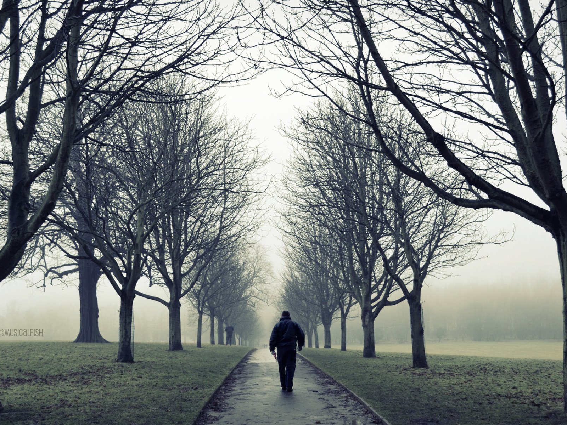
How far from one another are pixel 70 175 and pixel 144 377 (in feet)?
32.3

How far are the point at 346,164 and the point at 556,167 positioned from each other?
9867 mm

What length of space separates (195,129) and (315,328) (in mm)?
34338

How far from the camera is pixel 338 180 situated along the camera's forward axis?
17.7 m

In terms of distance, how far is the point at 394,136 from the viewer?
16.2 m

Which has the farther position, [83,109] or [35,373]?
[83,109]

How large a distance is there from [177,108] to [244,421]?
12676 mm

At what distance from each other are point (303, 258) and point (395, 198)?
69.9ft

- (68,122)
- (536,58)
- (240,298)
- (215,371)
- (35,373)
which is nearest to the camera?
(536,58)

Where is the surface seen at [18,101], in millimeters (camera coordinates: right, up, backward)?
(-8641, 3623, -16691)

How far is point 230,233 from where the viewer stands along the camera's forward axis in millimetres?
27933

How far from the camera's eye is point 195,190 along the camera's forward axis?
15114 mm

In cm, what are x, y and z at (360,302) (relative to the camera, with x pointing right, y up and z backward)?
(356, -413, -2355)

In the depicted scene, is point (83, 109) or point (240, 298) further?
point (240, 298)

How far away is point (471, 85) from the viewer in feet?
29.5

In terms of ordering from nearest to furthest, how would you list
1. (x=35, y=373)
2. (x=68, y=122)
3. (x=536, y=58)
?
(x=536, y=58) < (x=68, y=122) < (x=35, y=373)

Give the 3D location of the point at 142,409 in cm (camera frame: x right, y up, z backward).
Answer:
(-229, -319, -829)

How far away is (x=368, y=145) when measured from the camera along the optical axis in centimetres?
2043

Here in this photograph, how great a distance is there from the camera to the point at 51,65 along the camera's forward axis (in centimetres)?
792

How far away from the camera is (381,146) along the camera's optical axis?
8.14 m

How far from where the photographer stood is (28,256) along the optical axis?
74.7ft

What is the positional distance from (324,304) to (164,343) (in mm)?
11656

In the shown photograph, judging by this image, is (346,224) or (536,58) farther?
(346,224)
